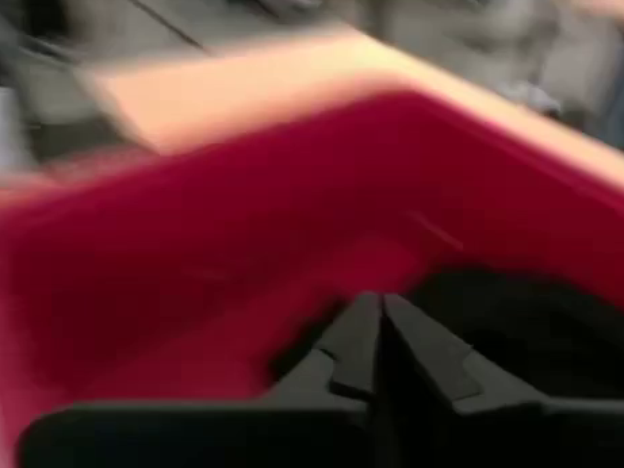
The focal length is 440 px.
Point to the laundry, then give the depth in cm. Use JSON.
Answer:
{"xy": [536, 329], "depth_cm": 34.5}

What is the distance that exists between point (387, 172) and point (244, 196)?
17.4 centimetres

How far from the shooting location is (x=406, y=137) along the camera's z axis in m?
0.46

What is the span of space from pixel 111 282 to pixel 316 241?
7.84 inches

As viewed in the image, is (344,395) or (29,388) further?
(29,388)

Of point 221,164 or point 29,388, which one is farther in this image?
point 221,164

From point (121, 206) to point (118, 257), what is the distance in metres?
0.04

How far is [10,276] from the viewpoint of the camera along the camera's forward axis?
29.2 centimetres

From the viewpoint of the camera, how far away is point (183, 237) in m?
0.37

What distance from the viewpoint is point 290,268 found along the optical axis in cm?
45.6

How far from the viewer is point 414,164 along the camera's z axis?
1.550ft

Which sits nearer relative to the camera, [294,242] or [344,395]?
[344,395]

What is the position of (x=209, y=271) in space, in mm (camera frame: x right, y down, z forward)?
(-92, 34, 401)

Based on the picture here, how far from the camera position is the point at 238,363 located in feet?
1.22

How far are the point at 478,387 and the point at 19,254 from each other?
322mm

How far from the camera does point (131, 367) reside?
0.37 m

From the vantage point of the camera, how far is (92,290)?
0.34 m

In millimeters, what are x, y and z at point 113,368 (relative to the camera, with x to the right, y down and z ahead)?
(-165, 112, 370)
